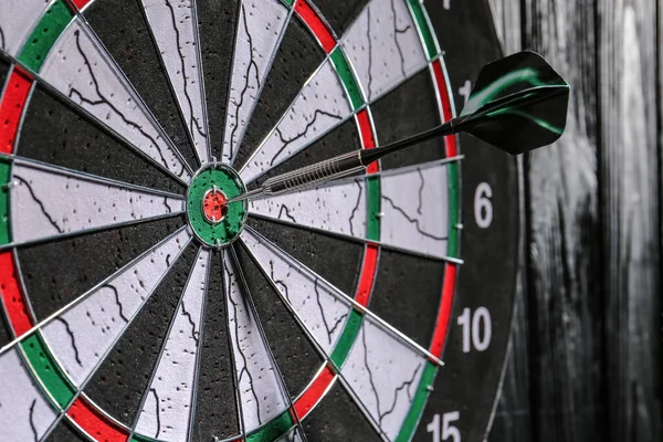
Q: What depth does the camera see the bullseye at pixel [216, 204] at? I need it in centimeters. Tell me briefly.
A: The camera is separated from the bullseye at pixel [216, 204] by 62.7 cm.
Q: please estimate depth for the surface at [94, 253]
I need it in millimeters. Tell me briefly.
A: The surface at [94, 253] sits 582 mm from the camera.
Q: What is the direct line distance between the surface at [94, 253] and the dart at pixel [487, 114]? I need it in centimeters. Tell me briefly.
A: Going straight from the surface at [94, 253] to the dart at pixel [487, 114] covers 16.0 cm.
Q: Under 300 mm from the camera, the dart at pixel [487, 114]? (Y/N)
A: N
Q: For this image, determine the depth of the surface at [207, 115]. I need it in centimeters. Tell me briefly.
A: Looking through the camera, the surface at [207, 115] is about 62.2 cm away.
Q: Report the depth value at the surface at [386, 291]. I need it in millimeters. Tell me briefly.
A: From the lens, the surface at [386, 291] is about 705 mm away.
